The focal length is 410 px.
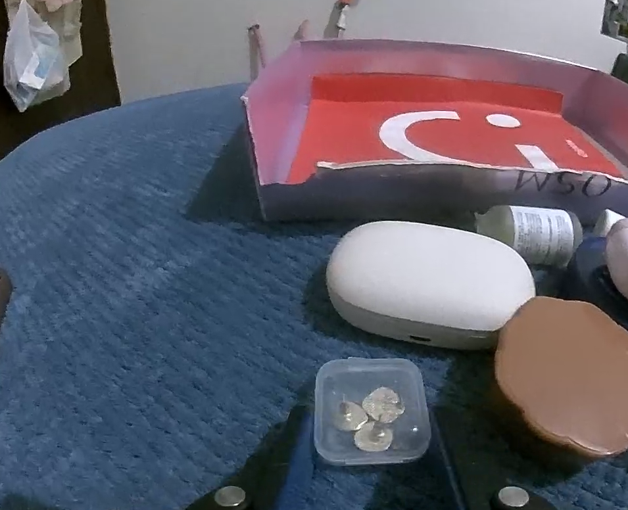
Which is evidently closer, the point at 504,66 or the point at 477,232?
the point at 477,232

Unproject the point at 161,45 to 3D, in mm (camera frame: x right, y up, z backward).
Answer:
(-558, 760, -1242)

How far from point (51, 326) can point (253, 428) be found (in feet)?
0.403

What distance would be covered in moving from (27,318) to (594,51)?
1.675 metres

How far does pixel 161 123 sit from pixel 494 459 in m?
0.415

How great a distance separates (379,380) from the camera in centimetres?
11.8

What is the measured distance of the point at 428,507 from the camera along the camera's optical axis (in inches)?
3.81

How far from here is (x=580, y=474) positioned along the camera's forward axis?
0.095m

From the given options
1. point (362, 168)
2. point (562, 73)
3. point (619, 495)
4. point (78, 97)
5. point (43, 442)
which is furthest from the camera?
point (78, 97)

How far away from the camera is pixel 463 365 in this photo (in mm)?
136

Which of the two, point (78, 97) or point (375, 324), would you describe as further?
point (78, 97)

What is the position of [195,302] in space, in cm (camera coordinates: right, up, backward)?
(-5.2, -2.0, -17.3)

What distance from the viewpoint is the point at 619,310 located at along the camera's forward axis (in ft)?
0.388

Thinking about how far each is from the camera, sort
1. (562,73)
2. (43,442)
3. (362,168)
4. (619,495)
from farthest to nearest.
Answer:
(562,73)
(362,168)
(43,442)
(619,495)

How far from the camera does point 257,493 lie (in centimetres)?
7.4

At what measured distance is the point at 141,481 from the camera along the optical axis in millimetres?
109

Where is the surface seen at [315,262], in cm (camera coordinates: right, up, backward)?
(0.1, -0.3, -18.8)

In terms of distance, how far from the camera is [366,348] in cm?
14.6

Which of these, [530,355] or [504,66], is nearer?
[530,355]

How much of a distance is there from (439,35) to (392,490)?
4.584 feet

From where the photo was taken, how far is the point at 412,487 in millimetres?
102

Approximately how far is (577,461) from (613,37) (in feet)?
5.434

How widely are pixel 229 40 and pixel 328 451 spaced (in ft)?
4.656
